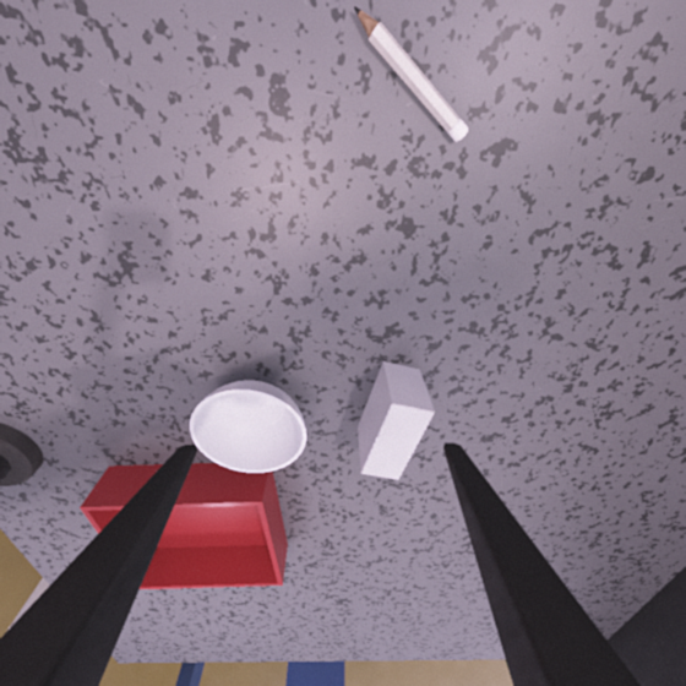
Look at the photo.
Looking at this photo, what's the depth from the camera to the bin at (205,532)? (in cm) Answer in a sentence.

The estimated depth of the bin at (205,532) from the camera is 47.6 cm.

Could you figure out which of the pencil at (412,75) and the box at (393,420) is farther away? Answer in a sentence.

When the pencil at (412,75) and the box at (393,420) are compared by camera distance, the farther is the box.

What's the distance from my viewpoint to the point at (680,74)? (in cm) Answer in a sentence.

From where the picture was taken, the point at (680,74) is about 21.9 cm away.

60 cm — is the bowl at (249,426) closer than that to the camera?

Yes.

